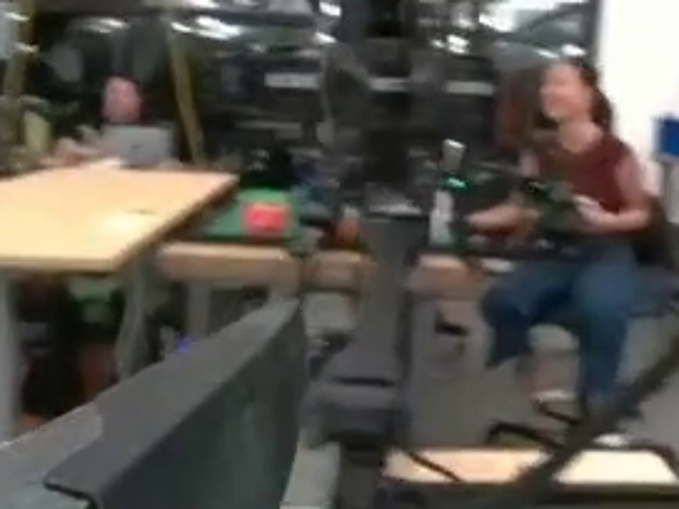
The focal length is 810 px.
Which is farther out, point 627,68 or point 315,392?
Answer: Point 627,68.
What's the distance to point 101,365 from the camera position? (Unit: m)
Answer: 2.72 m.
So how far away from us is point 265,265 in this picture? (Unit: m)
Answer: 2.27 m.
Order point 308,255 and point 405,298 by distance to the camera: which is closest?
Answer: Point 405,298.
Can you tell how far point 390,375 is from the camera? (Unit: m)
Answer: 0.81 m.
